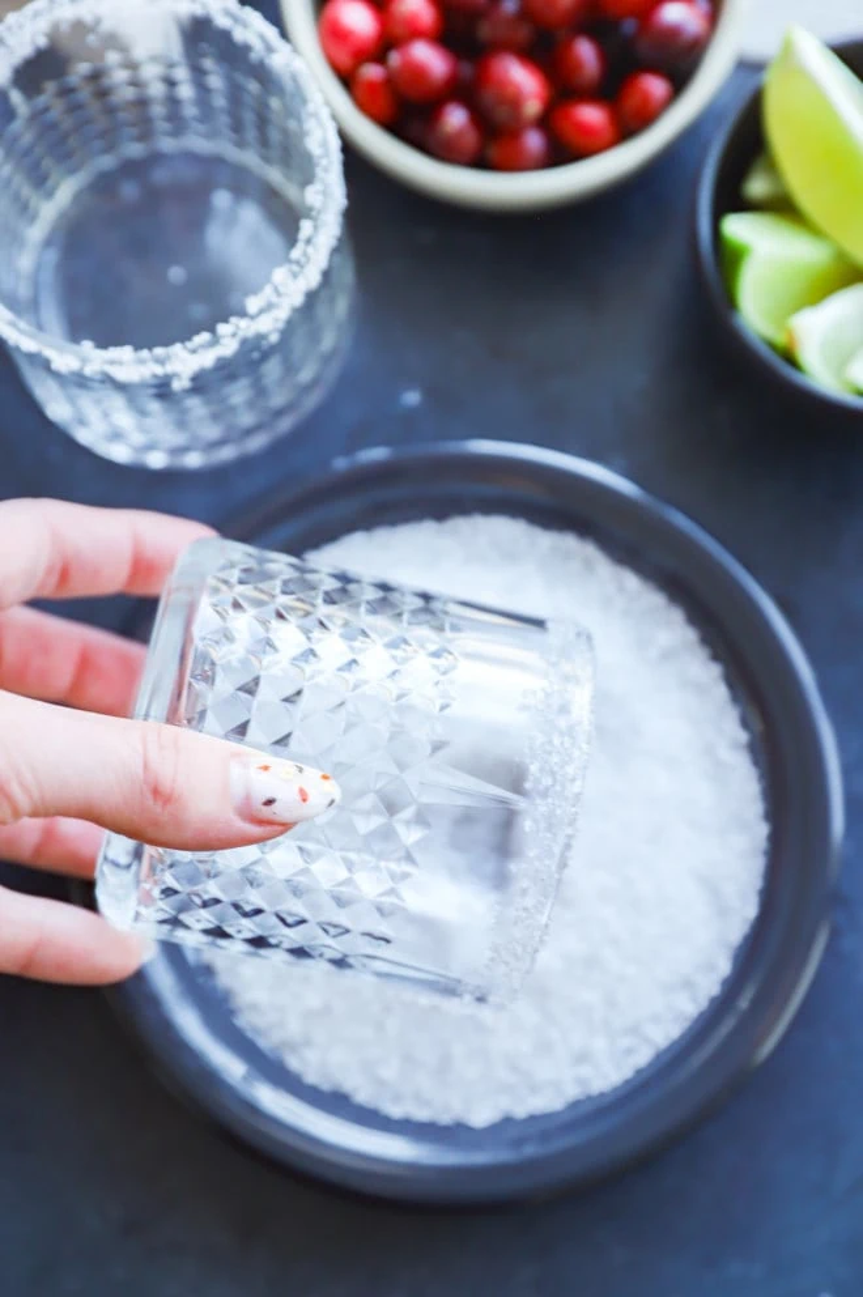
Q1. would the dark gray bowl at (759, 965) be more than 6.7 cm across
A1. Yes.

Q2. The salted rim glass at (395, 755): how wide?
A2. 8.4 cm.

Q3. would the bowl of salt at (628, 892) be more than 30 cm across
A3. No.

